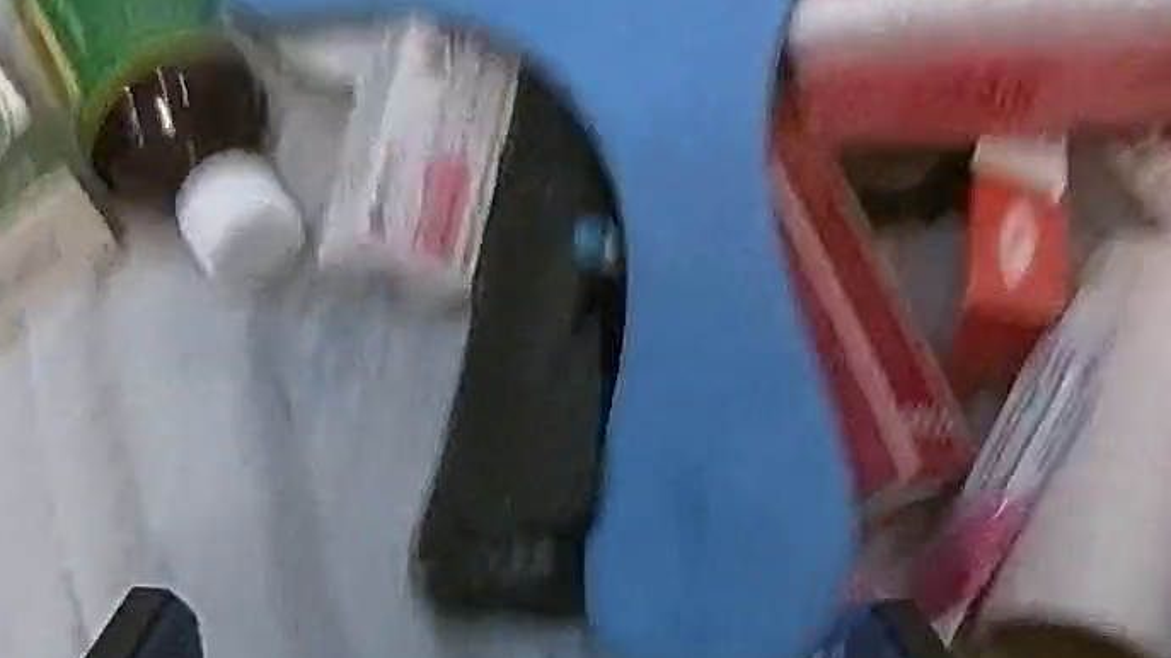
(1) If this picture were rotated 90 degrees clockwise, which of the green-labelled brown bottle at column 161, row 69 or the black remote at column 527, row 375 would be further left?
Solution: the black remote
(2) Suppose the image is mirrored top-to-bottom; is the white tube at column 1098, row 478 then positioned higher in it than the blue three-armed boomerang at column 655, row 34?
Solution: yes
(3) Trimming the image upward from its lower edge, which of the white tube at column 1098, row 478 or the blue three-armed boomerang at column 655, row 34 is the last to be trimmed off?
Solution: the blue three-armed boomerang
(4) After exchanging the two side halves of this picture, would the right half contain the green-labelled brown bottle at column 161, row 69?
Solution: yes
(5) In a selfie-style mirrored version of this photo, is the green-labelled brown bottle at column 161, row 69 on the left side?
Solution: no
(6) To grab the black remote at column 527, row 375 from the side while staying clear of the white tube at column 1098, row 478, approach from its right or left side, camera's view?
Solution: left
